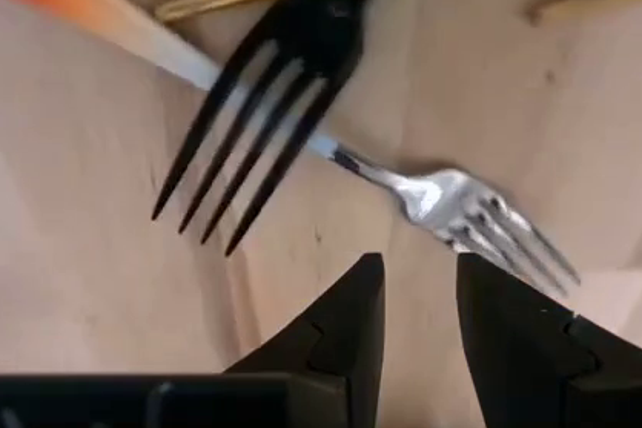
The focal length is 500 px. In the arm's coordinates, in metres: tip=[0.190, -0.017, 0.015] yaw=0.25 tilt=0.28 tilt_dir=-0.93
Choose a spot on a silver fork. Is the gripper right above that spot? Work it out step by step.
Silver fork: pixel (484, 220)
Spot straight below the gripper: (410, 198)
Gap right in the image: about 0.022 m
Gap up in the image: about -0.012 m
Image right, in the arm's axes = (cos(yaw), sin(yaw)) = (cos(0.25), sin(0.25)) = (0.969, 0.247)
Image up, in the arm's axes = (-sin(yaw), cos(yaw)) = (-0.247, 0.969)
Move = gap right * image right + gap up * image up = 0.022 * (0.969, 0.247) + (-0.012) * (-0.247, 0.969) = (0.024, -0.006) m
Goal = tip + move = (0.190, -0.017) + (0.024, -0.006) = (0.214, -0.023) m
Distance to move = sqrt(0.024^2 + (-0.006)^2) = 0.025 m
Lined up (within 0.02 m)? 0.025 >= 0.02, so no
